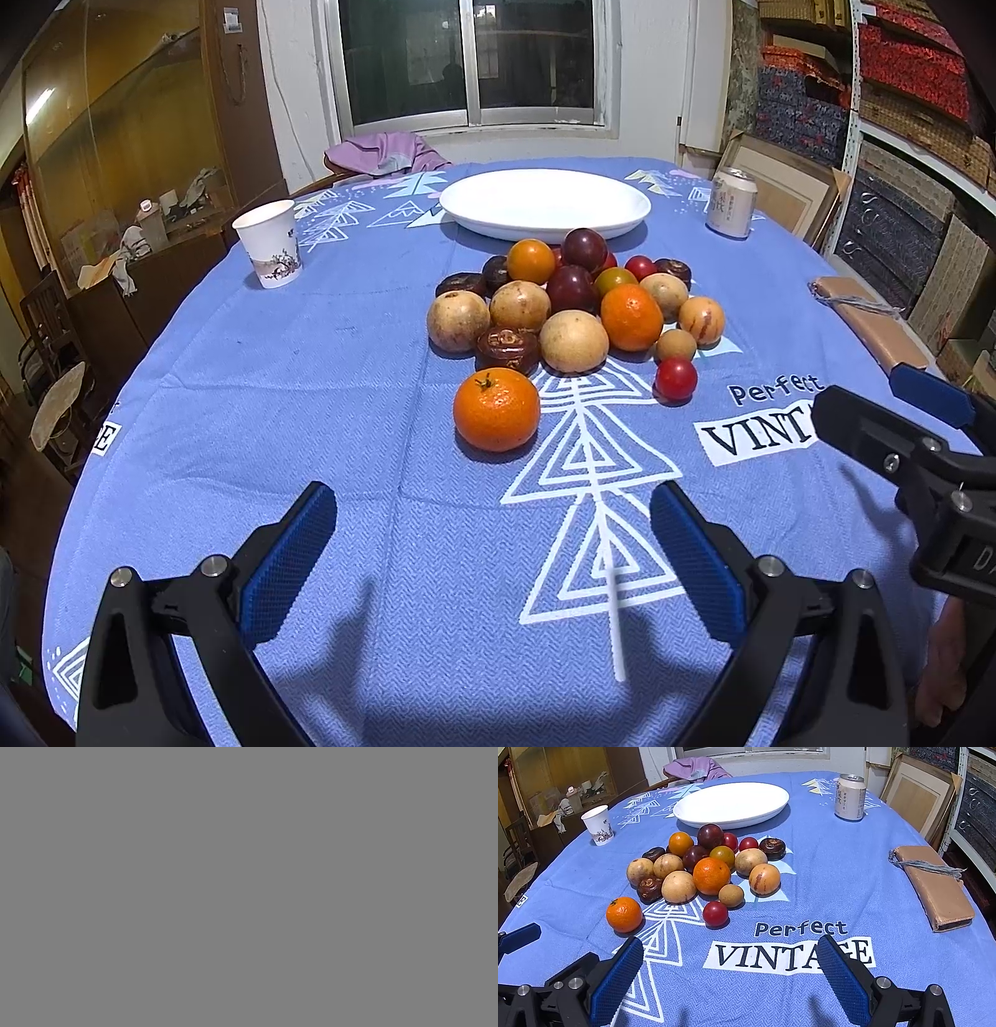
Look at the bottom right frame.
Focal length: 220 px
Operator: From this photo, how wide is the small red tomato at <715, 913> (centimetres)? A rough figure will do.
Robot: The small red tomato at <715, 913>: about 3 cm.
